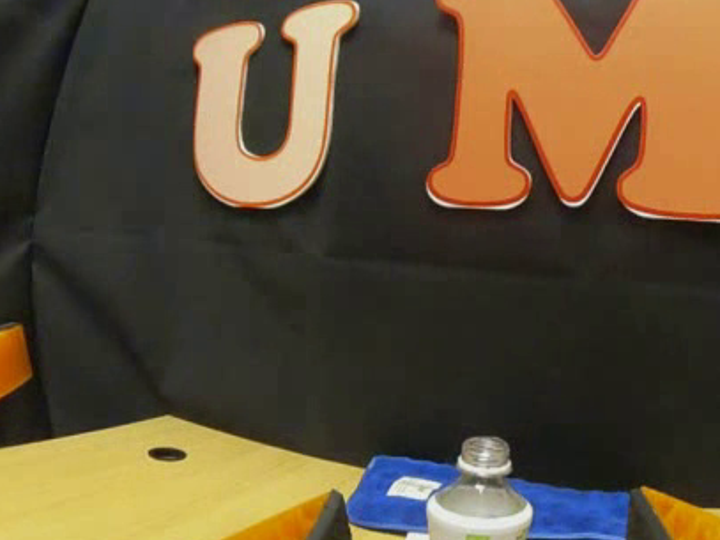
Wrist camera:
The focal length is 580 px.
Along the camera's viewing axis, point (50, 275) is thirty-six inches out.
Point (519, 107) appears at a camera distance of twenty-four inches.
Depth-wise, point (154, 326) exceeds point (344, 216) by five inches.
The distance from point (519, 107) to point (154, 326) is twenty-five inches.
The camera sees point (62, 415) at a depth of thirty-six inches.
